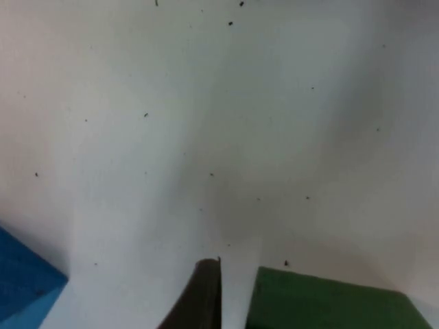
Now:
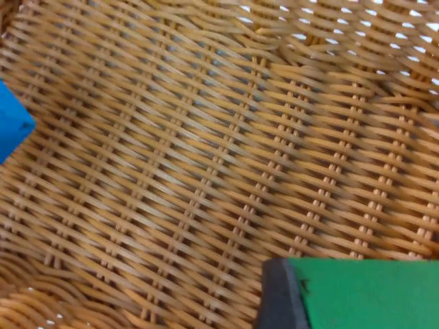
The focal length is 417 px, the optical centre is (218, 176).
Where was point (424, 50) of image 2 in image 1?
out of view
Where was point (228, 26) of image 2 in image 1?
out of view
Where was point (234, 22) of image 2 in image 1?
out of view
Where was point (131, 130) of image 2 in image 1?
out of view
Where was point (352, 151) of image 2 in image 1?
out of view
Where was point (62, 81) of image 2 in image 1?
out of view
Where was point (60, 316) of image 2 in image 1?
out of view
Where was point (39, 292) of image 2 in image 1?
out of view
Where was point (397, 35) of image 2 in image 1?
out of view
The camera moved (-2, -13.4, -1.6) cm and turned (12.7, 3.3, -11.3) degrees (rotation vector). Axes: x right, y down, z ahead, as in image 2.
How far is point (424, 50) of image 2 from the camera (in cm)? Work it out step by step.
Same point in image 1: out of view, so can't triangulate
Depth ≈ 16.6 cm
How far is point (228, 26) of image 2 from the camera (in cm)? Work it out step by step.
Same point in image 1: out of view, so can't triangulate
Depth ≈ 19.4 cm
